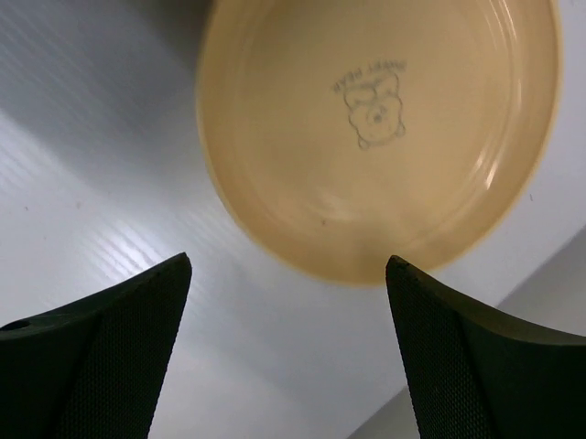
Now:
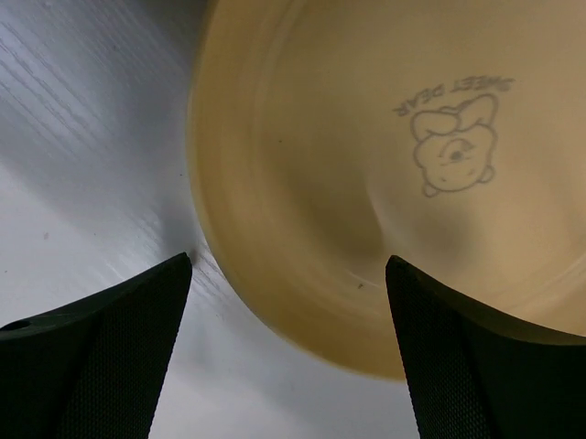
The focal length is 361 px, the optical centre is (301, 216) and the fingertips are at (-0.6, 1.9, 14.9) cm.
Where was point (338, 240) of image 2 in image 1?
[303, 186]
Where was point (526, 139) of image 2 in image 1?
[423, 103]
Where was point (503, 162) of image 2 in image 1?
[409, 120]
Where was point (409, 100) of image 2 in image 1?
[340, 80]
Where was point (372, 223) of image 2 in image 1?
[326, 171]
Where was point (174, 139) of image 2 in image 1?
[183, 119]
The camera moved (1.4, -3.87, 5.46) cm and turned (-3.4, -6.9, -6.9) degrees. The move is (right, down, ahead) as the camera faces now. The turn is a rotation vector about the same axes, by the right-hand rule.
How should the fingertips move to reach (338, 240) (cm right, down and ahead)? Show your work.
In image 1: (303, 186)
Lens distortion: small
Corrected for the turn = (303, 186) rotated by (3.4, 6.9, 6.9) degrees = (352, 167)
Disparity in y = 167 - 240 = -73 px
Pixels from centre = 167 - 216 = -49 px
Depth = (focal length * move down - pixels from centre * move ahead) / disparity = (361 * (-3.87) - (-49) * 5.46) / (-73) = (-1397.07 - (-267.54)) / (-73) = -1129.53 / (-73) = 15.5 cm
Right of the camera = (x - centre x) * depth / focal length = (338 - 301) * 15.5 / 361 = 1.6 cm
Down from the camera = (y - centre y) * depth / focal length = (240 - 216) * 15.5 / 361 = 1.0 cm
From the fingertips = (right, down, depth) - fingertips = (1.6, 1.0, 15.5) - (-0.6, 1.9, 14.9) = (2.2, -0.9, 0.6) cm
Between the fingers? maybe
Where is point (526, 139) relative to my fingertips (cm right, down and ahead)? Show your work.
In image 1: (423, 103)
Lens distortion: small
Corrected for the turn = (423, 103) rotated by (3.4, 6.9, 6.9) degrees = (492, 92)
Disparity in y = 92 - 139 = -47 px
Pixels from centre = 92 - 216 = -124 px
Depth = (focal length * move down - pixels from centre * move ahead) / disparity = (361 * (-3.87) - (-124) * 5.46) / (-47) = (-1397.07 - (-677.04)) / (-47) = -720.03 / (-47) = 15.3 cm
Right of the camera ~ 9.7 cm
Down from the camera ~ -3.4 cm
From the fingertips = (right, down, depth) - fingertips = (9.7, -3.4, 15.3) - (-0.6, 1.9, 14.9) = (10.3, -5.3, 0.4) cm
Between the fingers? no
